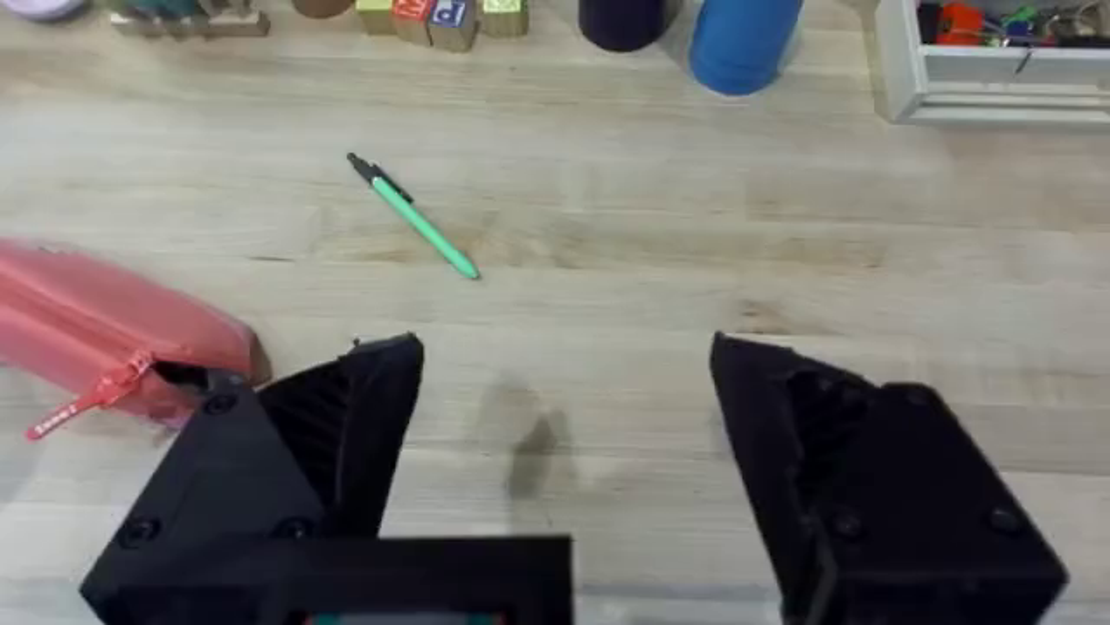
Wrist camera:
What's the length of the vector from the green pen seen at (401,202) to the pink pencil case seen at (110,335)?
8.1 inches

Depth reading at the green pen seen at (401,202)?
19.1 inches

